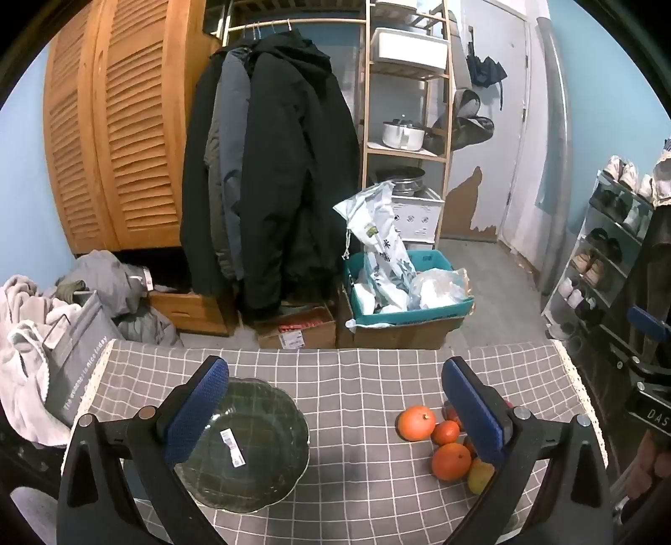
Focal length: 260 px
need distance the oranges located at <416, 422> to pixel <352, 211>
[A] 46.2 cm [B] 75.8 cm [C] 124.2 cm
A
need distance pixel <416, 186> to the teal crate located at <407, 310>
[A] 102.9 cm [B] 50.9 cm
B
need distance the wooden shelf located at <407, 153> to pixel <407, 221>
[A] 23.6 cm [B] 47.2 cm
A
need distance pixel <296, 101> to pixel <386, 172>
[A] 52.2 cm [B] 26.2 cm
A
